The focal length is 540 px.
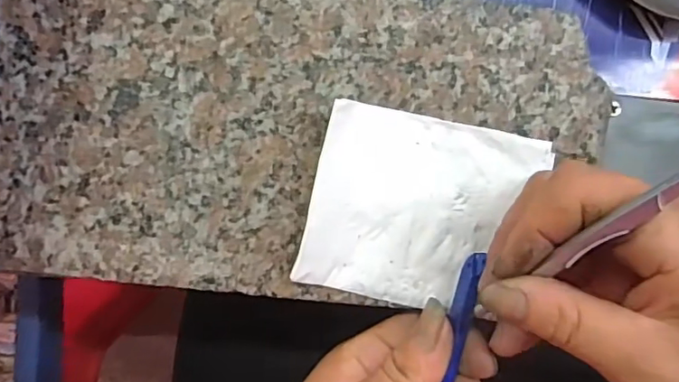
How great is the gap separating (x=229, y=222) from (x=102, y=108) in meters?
0.07

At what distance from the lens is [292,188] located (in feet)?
0.73

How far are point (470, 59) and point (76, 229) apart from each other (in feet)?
0.56

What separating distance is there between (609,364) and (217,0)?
0.19m

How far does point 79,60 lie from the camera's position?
0.22 metres

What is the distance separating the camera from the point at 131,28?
0.700ft

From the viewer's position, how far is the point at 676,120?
0.23m

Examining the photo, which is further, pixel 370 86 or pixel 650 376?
pixel 370 86

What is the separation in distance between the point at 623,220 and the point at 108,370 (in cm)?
97.7

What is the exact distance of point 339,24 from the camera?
0.697 ft

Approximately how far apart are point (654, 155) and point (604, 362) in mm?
107

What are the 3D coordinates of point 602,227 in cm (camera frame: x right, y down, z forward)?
(8.2, 1.1, 16.4)

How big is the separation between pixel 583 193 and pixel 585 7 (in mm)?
113

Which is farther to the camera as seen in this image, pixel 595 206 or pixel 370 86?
pixel 370 86

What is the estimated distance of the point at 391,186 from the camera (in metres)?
0.22

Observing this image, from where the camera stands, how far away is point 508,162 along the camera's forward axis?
211 millimetres

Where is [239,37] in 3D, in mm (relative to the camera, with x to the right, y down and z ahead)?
(-39, -61, 213)

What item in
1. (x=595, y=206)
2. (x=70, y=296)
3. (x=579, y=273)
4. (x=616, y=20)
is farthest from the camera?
(x=70, y=296)

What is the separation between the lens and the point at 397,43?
0.698 ft

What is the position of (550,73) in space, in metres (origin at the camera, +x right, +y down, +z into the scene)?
(0.087, -0.048, 0.213)

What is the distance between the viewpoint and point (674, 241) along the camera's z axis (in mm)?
154

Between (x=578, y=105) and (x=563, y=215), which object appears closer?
(x=563, y=215)

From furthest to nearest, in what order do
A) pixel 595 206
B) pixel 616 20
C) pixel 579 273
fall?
pixel 616 20
pixel 579 273
pixel 595 206
